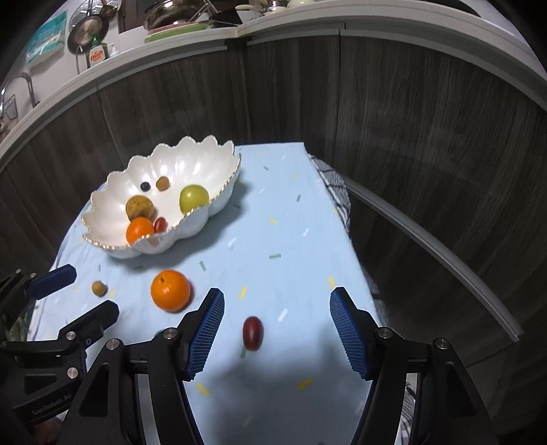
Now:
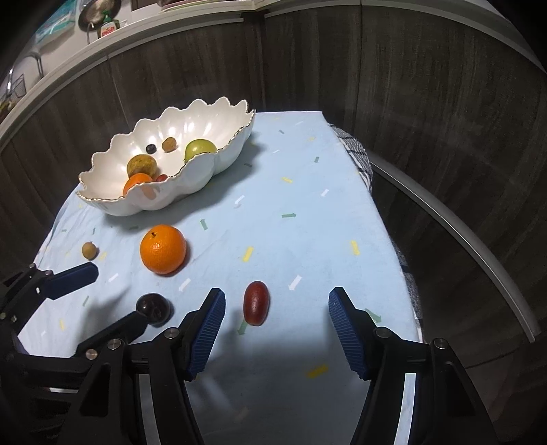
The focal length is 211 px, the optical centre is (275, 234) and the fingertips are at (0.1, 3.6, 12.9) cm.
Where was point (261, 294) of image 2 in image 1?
[256, 326]
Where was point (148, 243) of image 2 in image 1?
[158, 287]
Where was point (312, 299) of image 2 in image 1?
[298, 327]
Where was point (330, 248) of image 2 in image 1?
[311, 284]
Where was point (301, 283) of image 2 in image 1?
[287, 315]
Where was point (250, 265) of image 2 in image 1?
[245, 302]
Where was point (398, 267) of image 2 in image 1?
[369, 296]
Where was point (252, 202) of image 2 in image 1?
[243, 244]
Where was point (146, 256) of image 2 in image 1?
[157, 298]
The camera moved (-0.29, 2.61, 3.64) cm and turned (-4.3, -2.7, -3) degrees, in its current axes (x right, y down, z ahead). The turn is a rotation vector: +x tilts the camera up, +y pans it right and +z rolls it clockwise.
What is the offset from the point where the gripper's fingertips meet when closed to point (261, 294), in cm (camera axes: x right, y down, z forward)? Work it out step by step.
Match in image 1: (256, 326)
Lens distortion: too large to triangulate
Depth ≈ 14.5 cm
Right of the camera ≈ -1.0 cm
Down from the camera ≈ 4.3 cm
Offset = (right, down, depth) − fingertips = (-1.0, 4.3, 14.5) − (0.1, 3.6, 12.9) = (-1.1, 0.7, 1.6) cm
Between the fingers? maybe
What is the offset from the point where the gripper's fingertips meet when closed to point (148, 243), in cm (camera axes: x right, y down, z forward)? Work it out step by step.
Match in image 1: (158, 287)
Lens distortion: too large to triangulate
Depth ≈ 16.0 cm
Right of the camera ≈ -11.1 cm
Down from the camera ≈ 0.8 cm
Offset = (right, down, depth) − fingertips = (-11.1, 0.8, 16.0) − (0.1, 3.6, 12.9) = (-11.2, -2.8, 3.1) cm
Between the fingers? no
